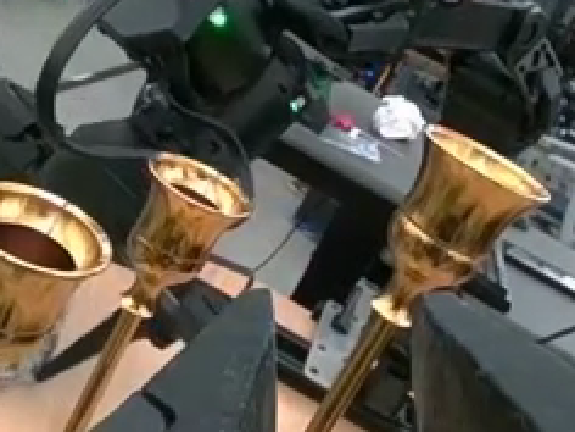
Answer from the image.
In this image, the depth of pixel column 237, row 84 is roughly 14.7 inches.
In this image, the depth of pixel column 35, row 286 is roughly 6.0 inches.
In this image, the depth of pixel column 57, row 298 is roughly 6.2 inches.
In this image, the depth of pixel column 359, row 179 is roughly 41.6 inches.
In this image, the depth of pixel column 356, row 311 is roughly 36.9 inches.
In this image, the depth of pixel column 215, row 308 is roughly 15.2 inches.
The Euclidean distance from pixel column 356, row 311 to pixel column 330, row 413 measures 28.8 inches.
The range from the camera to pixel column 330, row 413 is 8.3 inches.
